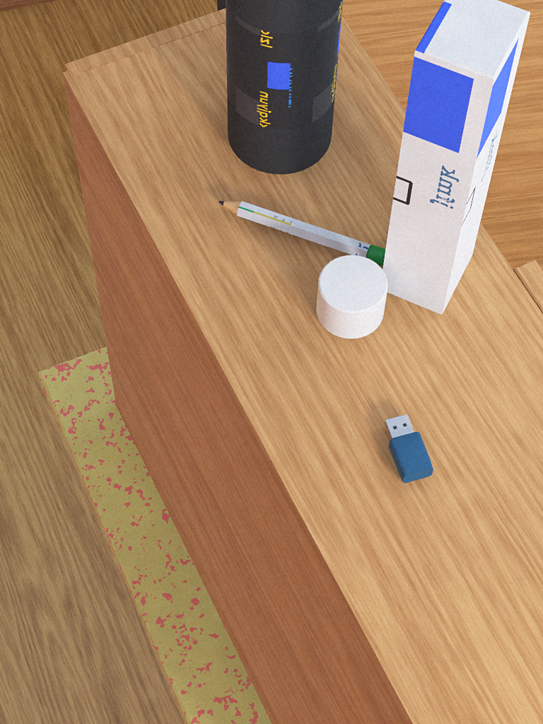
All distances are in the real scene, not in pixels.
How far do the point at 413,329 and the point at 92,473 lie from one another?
48.2cm

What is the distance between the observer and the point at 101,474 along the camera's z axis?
1195mm

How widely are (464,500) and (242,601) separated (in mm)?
307

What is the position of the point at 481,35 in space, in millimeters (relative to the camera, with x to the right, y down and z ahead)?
(90, -141, 632)

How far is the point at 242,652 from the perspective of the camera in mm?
1095

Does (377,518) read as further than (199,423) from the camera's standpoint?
No

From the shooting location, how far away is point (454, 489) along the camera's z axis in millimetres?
735

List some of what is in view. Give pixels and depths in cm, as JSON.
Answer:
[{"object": "cylinder", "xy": [351, 296], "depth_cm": 75.8}, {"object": "pencil", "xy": [305, 230], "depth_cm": 80.1}]

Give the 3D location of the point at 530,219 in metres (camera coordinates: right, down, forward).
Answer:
(0.207, -0.114, 1.171)

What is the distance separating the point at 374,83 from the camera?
0.865m

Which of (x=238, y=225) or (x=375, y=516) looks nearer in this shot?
(x=375, y=516)

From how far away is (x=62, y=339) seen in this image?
234.9 centimetres

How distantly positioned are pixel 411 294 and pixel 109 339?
38.6 centimetres

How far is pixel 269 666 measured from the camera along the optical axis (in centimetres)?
100.0

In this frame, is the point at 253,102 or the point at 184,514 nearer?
the point at 253,102

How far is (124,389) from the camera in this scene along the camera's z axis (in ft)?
3.755

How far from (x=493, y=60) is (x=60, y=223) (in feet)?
6.210

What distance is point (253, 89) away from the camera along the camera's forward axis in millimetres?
774
